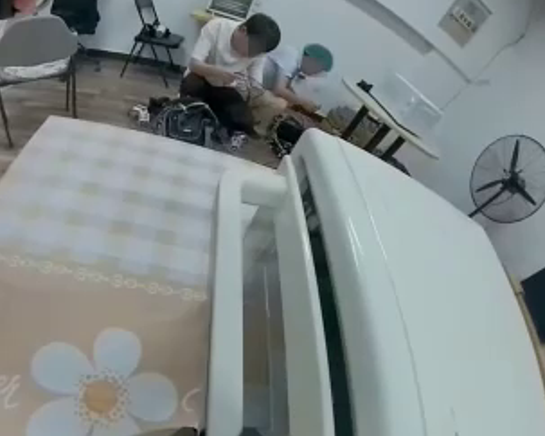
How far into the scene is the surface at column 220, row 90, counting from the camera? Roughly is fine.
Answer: 6 feet
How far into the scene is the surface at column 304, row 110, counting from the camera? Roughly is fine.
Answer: 11 feet
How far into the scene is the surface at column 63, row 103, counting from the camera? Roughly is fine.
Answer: 6 feet
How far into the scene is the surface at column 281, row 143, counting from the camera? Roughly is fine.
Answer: 8 feet
